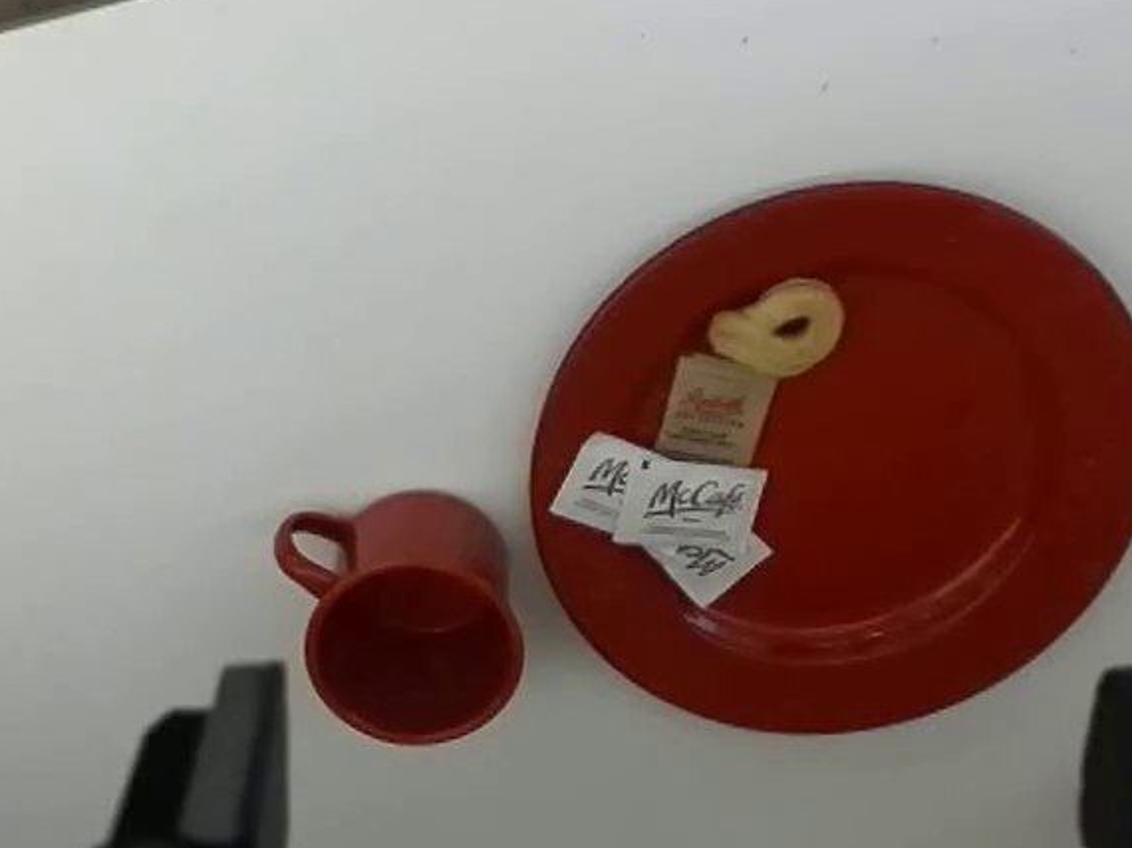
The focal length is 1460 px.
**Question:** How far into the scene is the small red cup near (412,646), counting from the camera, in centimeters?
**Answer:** 68.2 cm

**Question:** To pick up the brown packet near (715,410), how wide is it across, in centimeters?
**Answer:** 4.3 cm

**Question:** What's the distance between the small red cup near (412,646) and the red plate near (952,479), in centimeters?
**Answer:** 25.1 cm

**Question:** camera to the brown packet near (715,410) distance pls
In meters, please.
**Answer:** 0.623 m

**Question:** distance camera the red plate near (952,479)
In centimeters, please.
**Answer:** 63.3 cm

